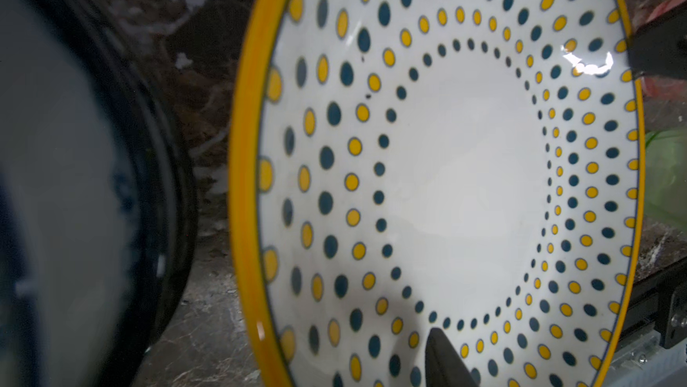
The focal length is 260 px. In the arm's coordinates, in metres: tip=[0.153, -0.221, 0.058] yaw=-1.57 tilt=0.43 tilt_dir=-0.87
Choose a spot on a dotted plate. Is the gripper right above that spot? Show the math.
Dotted plate: at (448, 171)
Where the gripper would land: (337, 276)
Error right in the picture ~ 0.048 m
Error up in the picture ~ 0.055 m
Picture right, in the arm's axes = (cos(yaw), sin(yaw)) = (cos(-1.57), sin(-1.57)) = (0.001, -1.000)
Picture up, in the arm's axes = (-sin(yaw), cos(yaw)) = (1.000, 0.001)
Move = error right * picture right + error up * picture up = 0.048 * (0.001, -1.000) + 0.055 * (1.000, 0.001) = (0.055, -0.048) m
New position = tip + move = (0.153, -0.221) + (0.055, -0.048) = (0.208, -0.269) m
Length of the move = sqrt(0.055**2 + (-0.048)**2) = 0.073 m
Lined up (within 0.02 m)? 0.073 >= 0.02, so no
